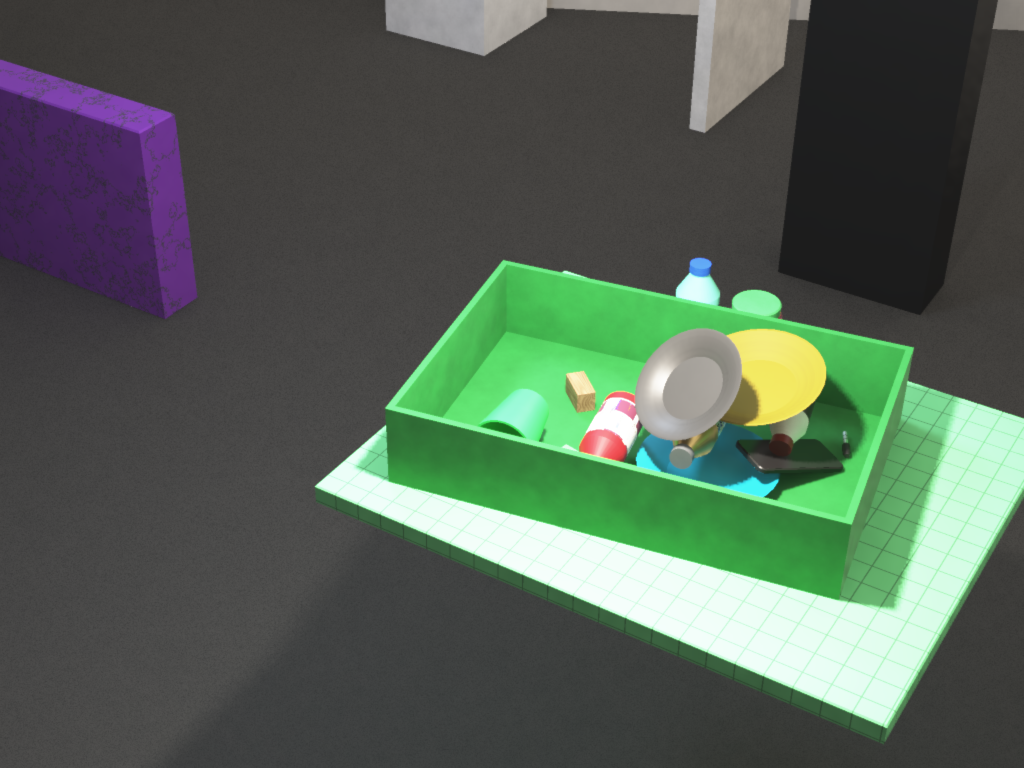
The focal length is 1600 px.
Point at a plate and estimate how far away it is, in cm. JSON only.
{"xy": [774, 377], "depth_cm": 212.7}
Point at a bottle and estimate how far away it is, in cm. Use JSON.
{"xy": [613, 428], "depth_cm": 205.6}
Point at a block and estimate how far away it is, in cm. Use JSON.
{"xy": [580, 392], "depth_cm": 221.9}
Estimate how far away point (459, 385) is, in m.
2.258
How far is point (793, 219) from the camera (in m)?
3.877
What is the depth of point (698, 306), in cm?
224.7
